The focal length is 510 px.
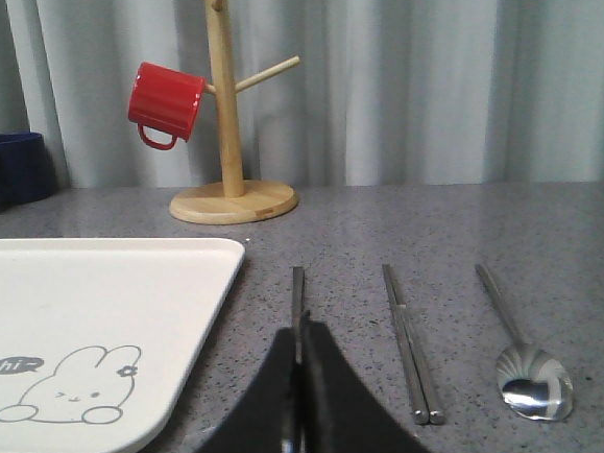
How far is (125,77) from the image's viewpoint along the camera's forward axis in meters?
0.67

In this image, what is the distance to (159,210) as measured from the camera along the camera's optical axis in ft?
1.97

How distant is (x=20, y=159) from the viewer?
63.0cm

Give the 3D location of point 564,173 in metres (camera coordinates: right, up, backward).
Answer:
(0.328, 0.066, -0.653)

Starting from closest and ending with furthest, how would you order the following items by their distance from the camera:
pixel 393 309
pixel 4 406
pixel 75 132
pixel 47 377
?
1. pixel 4 406
2. pixel 47 377
3. pixel 393 309
4. pixel 75 132

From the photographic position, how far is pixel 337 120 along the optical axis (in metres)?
0.65

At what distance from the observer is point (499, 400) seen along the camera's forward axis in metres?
0.27

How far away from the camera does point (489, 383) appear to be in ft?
0.93

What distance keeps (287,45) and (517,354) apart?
454 mm

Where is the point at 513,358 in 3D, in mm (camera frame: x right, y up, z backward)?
(124, -77, -305)

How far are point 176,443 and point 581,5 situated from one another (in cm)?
61.4

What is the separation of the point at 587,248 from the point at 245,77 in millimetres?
427

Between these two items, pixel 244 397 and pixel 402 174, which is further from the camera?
pixel 402 174

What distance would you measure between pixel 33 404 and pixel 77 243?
22.3 cm

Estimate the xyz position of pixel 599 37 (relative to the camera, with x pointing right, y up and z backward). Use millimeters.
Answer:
(337, 215, -591)

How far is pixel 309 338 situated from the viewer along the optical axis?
10.5 centimetres

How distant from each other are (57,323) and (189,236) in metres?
0.18

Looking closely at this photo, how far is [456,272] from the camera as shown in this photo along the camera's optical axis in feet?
1.37

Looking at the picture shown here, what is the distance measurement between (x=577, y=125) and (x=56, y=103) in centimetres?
66.2

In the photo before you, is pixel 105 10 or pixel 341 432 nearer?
pixel 341 432

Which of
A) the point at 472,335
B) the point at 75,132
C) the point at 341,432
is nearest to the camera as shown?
the point at 341,432

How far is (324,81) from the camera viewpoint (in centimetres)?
64.1

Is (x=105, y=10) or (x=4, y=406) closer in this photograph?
(x=4, y=406)
